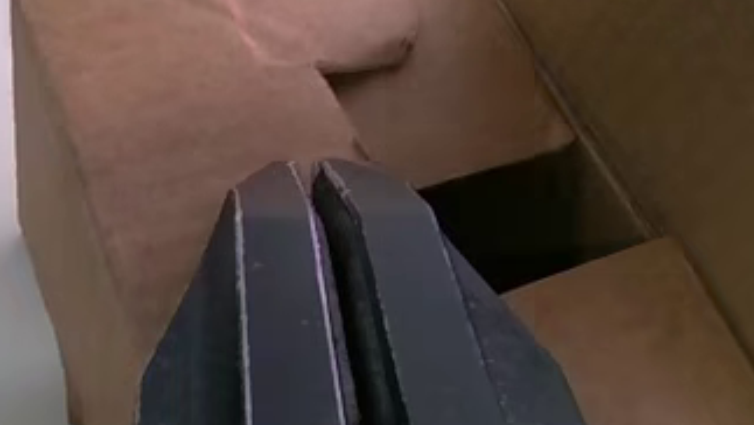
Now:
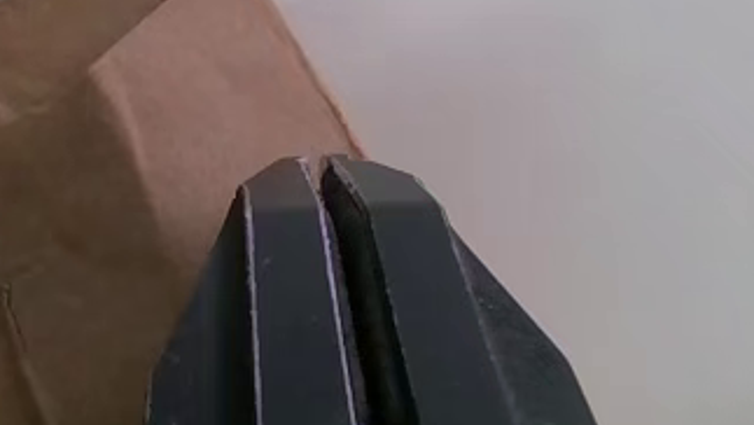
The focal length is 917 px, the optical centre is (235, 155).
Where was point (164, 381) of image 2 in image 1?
on the gripper
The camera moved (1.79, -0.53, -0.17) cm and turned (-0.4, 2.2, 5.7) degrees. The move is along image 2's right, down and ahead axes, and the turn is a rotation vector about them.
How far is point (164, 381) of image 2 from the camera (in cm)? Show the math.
Same point in image 1: it moves with the camera, so can't triangulate
Depth ≈ 6.6 cm
